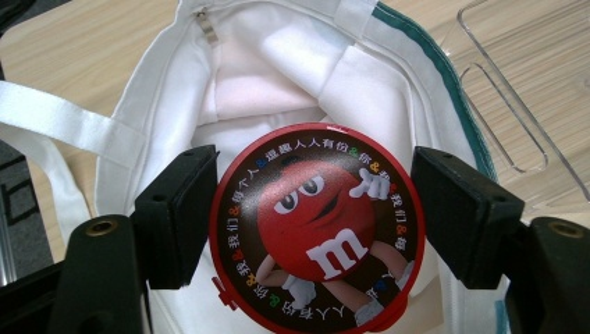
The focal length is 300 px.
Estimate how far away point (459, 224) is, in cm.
7.6
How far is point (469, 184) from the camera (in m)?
0.075
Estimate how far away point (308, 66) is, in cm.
23.6
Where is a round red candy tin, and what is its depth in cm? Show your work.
Pixel: (316, 228)
Opposite edges: (210, 228), (423, 228)
Apparent span = 423 - 210 = 213 px
Real span: about 5.4 cm
Depth = focal length * real span / apparent span = 300 * 5.4 / 213 = 7.6 cm
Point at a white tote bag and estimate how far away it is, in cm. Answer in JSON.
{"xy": [256, 66], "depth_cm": 26.8}
